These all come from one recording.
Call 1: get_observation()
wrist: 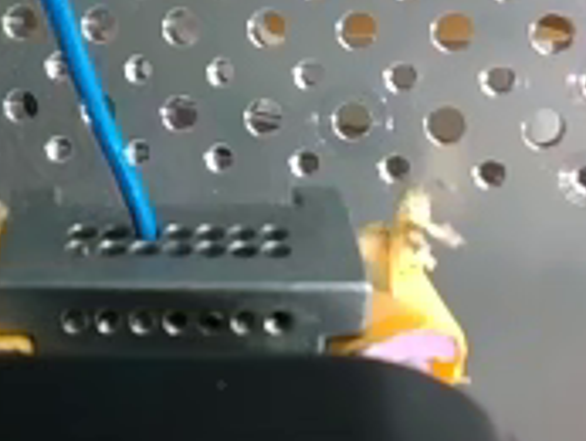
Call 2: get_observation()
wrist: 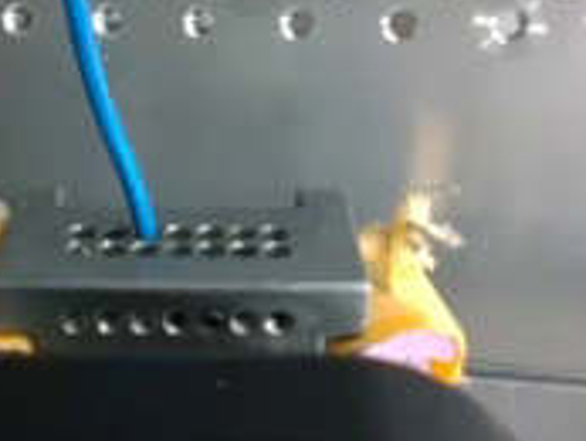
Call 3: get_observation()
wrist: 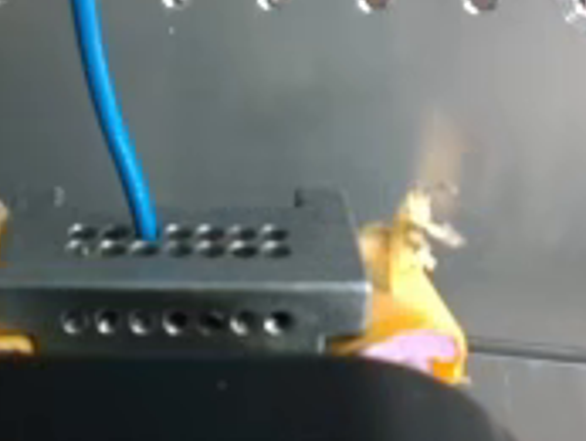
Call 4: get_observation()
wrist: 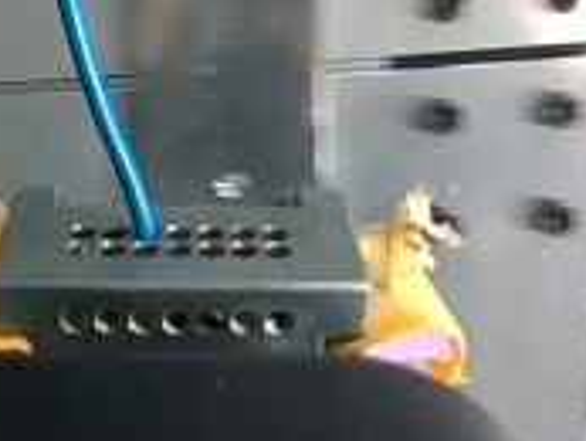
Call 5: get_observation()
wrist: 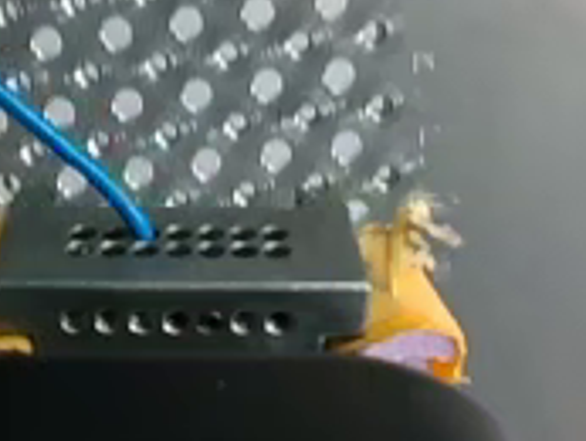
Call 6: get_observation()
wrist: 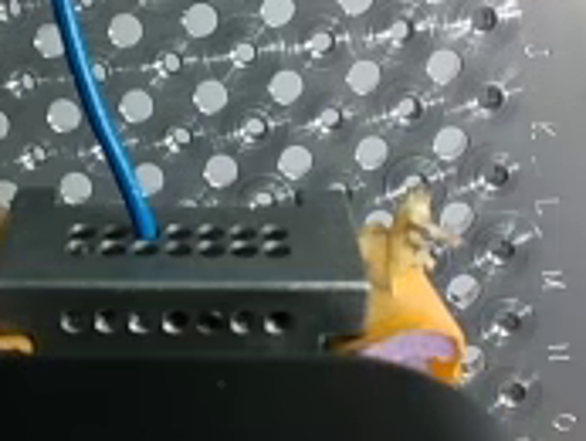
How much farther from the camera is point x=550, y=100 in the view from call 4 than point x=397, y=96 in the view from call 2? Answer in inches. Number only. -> 3.0
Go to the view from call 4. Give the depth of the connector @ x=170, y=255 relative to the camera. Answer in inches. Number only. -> 4.6
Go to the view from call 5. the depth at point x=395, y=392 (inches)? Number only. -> 3.4
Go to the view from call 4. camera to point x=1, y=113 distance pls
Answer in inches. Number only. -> 10.9
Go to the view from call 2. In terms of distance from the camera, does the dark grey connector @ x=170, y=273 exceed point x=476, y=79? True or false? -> false
